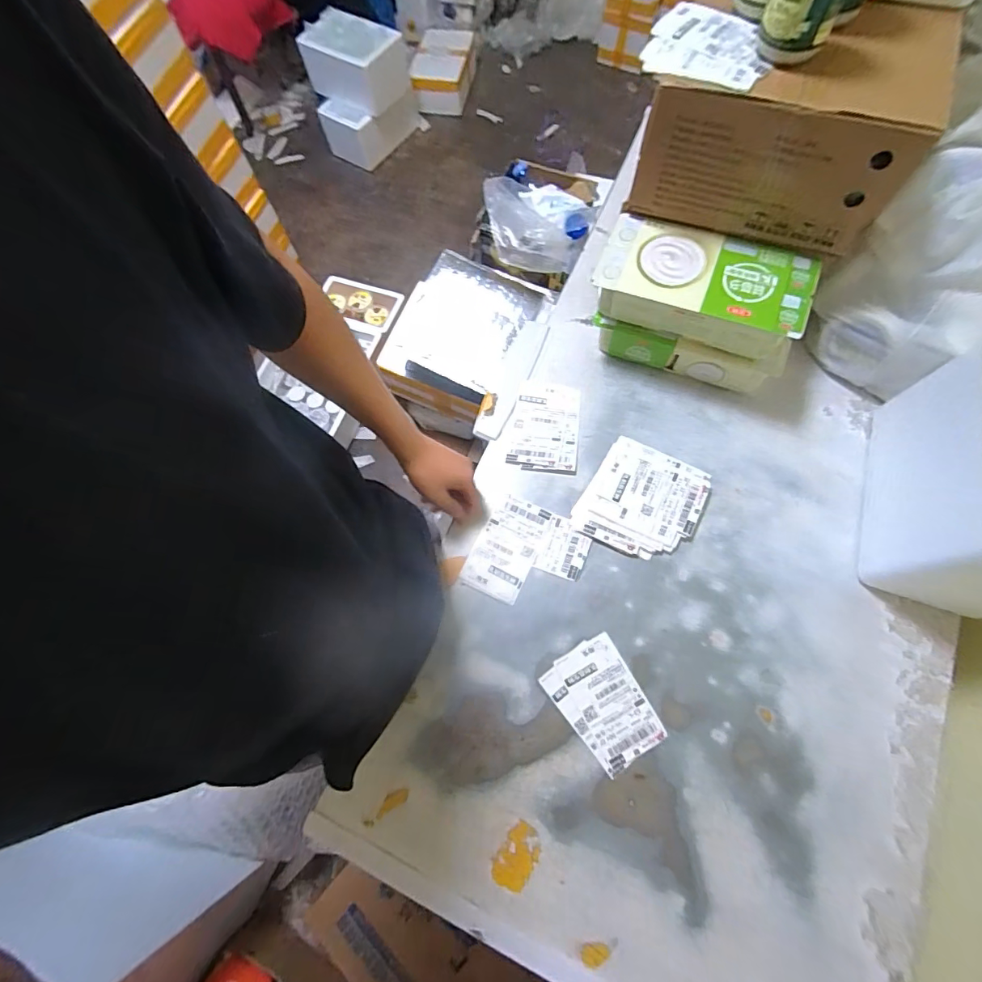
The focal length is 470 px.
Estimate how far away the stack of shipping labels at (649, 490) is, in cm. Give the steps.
Endpoints: (591, 480), (696, 527)
Actual span ≈ 15.2 cm
Span in the image = √((696 - 591)² + (527 - 480)²) = 115 px
Depth = focal length × actual span / span in the image = 470 × 15.2 / 115 = 62.1 cm
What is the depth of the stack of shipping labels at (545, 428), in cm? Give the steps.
Endpoints: (539, 383), (539, 472)
Actual span ≈ 12.7 cm
Span in the image = 472 - 383 = 89 px
Depth = focal length × actual span / span in the image = 470 × 12.7 / 89 = 67.1 cm
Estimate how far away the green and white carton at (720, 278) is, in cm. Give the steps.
Endpoints: (600, 259), (809, 318)
Actual span ≈ 27.7 cm
Span in the image = √((809 - 600)² + (318 - 259)²) = 217 px
Depth = focal length × actual span / span in the image = 470 × 27.7 / 217 = 60.0 cm
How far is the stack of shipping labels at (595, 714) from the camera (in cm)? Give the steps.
Endpoints: (565, 653), (638, 758)
Actual span ≈ 15.0 cm
Span in the image = √((638 - 565)² + (758 - 653)²) = 128 px
Depth = focal length × actual span / span in the image = 470 × 15.0 / 128 = 55.1 cm
